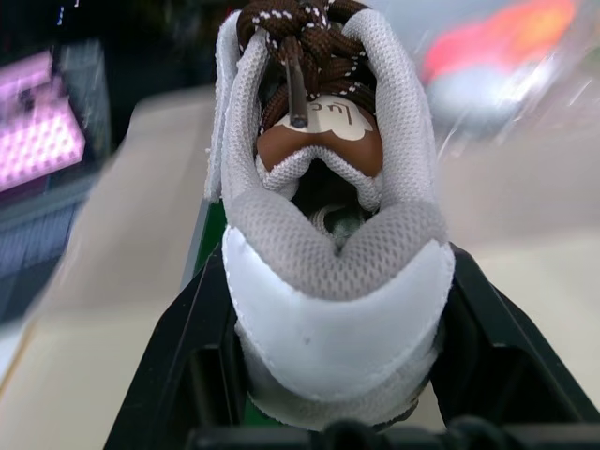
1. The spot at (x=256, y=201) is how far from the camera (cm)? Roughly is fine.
7 cm
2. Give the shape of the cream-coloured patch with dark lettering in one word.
Cloud
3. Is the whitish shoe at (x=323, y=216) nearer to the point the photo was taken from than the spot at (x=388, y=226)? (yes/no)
No
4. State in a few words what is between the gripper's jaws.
A white and grey shoe
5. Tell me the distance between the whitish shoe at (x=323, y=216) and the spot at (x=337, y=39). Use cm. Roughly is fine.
4 cm
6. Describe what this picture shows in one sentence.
A white and grey shoe with a brown tongue and brown speckled laces is seen heel-first between black gripper jaws, with a blurred pale surface and a glowing pink panel in the background.
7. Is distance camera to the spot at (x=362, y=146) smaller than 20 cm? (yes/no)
Yes
